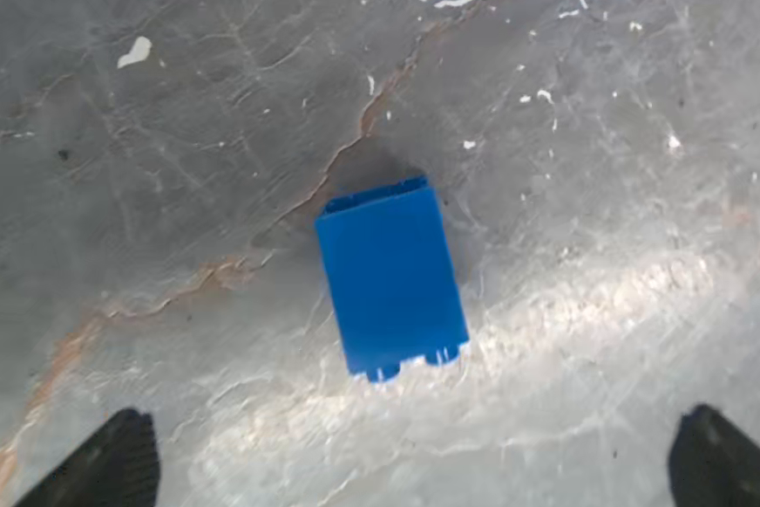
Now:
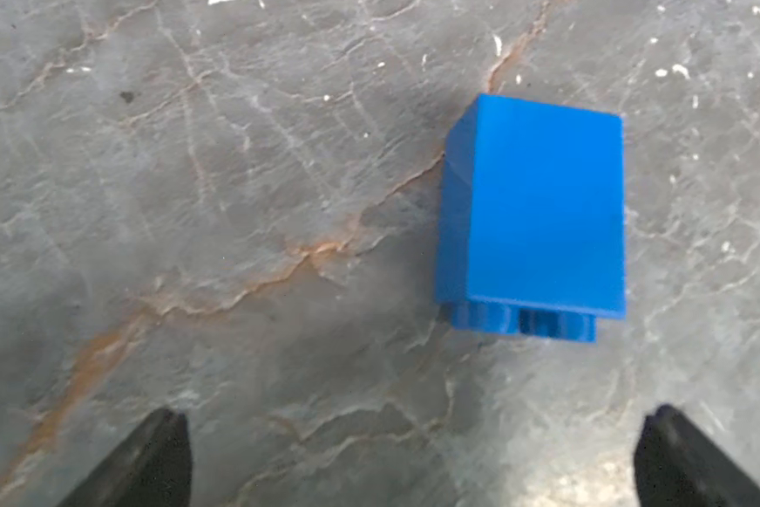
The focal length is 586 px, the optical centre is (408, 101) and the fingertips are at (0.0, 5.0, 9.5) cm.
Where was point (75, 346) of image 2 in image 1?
[53, 339]
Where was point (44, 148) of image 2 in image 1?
[9, 199]
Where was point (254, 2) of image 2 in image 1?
[156, 62]
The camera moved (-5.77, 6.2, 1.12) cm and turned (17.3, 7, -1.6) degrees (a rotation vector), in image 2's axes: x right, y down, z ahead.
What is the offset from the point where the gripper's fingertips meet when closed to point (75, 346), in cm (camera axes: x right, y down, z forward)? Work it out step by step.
Same point in image 1: (53, 339)
Lens distortion: small
Corrected for the turn = (53, 339) rotated by (-17.3, -7, 1.6) degrees = (-157, 609)
Shift in y = 609 − 346 = 263 px
Pixels from centre = 609 − 101 = 508 px
Depth = (focal length × move down − pixels from centre × move ahead) / shift = (586 × 6.2 − 508 × 1.12) / 263 = (3633.2 − 568.96) / 263 = 3064.24 / 263 = 11.7 cm
Right of the camera ≈ -6.7 cm
Down from the camera ≈ 4.6 cm
From the fingertips = (right, down, depth) − fingertips = (-6.7, 4.6, 11.7) − (0.0, 5.0, 9.5) = (-6.7, -0.4, 2.2) cm
Would the fingertips close on that exact spot? no
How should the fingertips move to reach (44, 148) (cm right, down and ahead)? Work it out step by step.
Same point in image 1: (9, 199)
Lens distortion: small
Corrected for the turn = (9, 199) rotated by (-17.3, -7, 1.6) degrees = (-166, 404)
Shift in y = 404 − 148 = 256 px
Pixels from centre = 404 − 101 = 303 px
Depth = (focal length × move down − pixels from centre × move ahead) / shift = (586 × 6.2 − 303 × 1.12) / 256 = (3633.2 − 339.36) / 256 = 3293.84 / 256 = 12.9 cm
Right of the camera = (x − centre x) × depth / focal length = (44 − 408) × 12.9 / 586 = -8.0 cm
Down from the camera = (y − centre y) × depth / focal length = (148 − 101) × 12.9 / 586 = 1.0 cm
From the fingertips = (right, down, depth) − fingertips = (-8.0, 1.0, 12.9) − (0.0, 5.0, 9.5) = (-8.0, -4.0, 3.4) cm
Would the fingertips close on that exact spot? no
